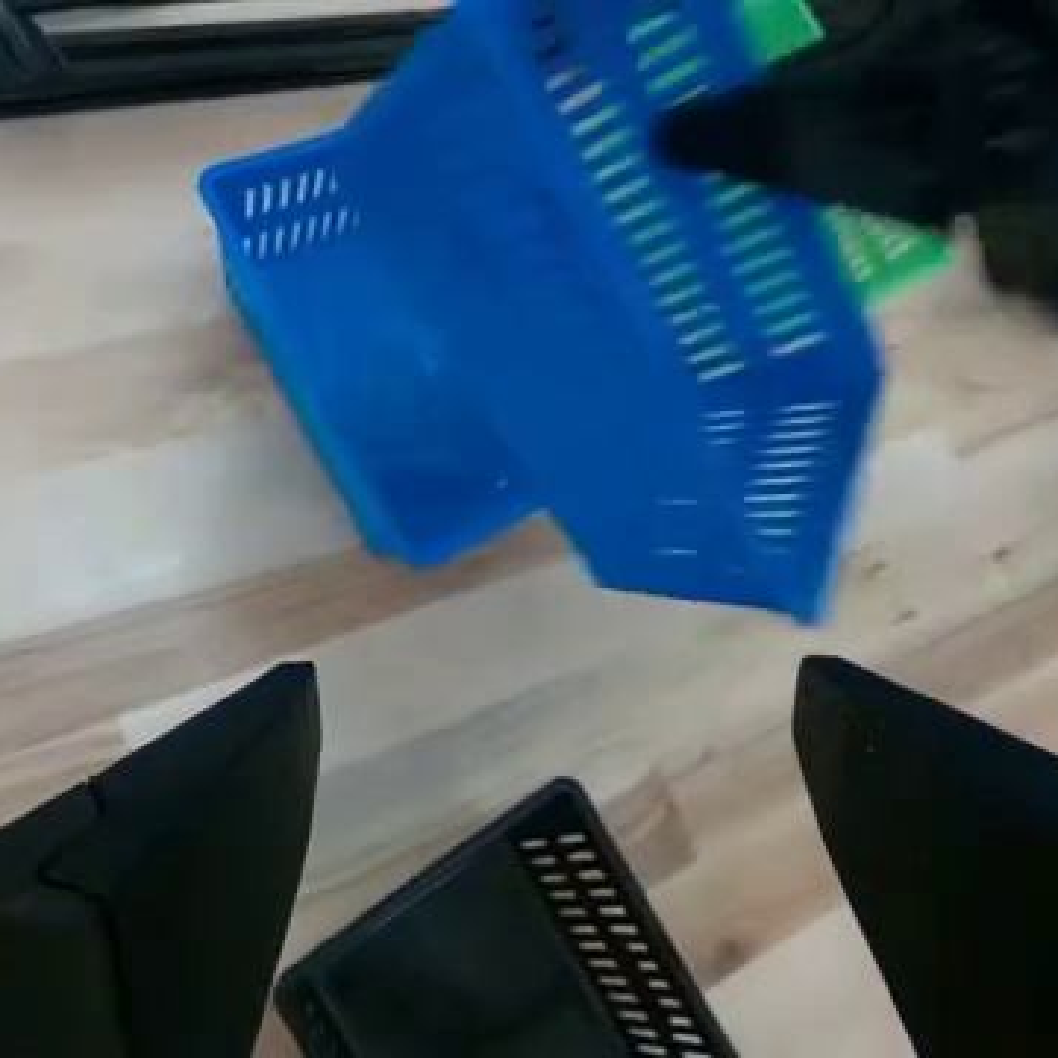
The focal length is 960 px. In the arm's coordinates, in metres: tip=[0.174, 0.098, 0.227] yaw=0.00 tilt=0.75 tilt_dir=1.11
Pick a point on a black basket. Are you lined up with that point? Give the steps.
Black basket: pixel (506, 956)
Going straight down, the gripper lands at: (229, 794)
Offset right in the picture ≈ 0.102 m
Offset up in the picture ≈ -0.054 m
Picture right, in the arm's axes = (cos(yaw), sin(yaw)) = (cos(0.00), sin(0.00)) = (1.000, 0.000)
Picture up, in the arm's axes = (-sin(yaw), cos(yaw)) = (0.000, 1.000)
Move = offset right * picture right + offset up * picture up = 0.102 * (1.000, 0.000) + (-0.054) * (0.000, 1.000) = (0.102, -0.054) m
Target = tip + move = (0.174, 0.098) + (0.102, -0.054) = (0.276, 0.044) m
Distance to move = sqrt(0.102^2 + (-0.054)^2) = 0.115 m
Lined up (within 0.02 m)? 0.115 >= 0.02, so no
